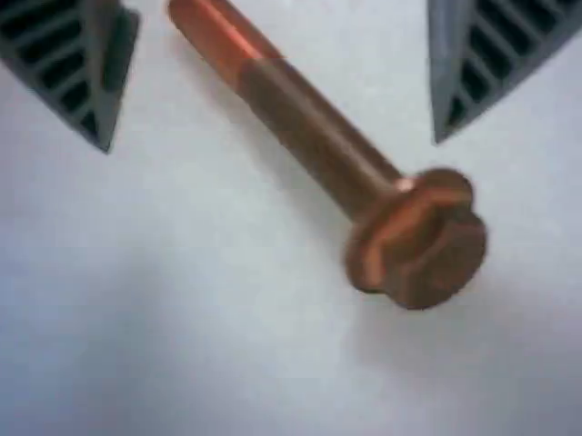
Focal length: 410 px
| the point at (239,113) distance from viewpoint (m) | 0.130 |
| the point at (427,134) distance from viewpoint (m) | 0.127 |
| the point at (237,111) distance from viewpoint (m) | 0.130 |
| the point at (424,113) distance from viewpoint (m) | 0.124 |
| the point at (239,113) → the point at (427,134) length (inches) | 2.3 |
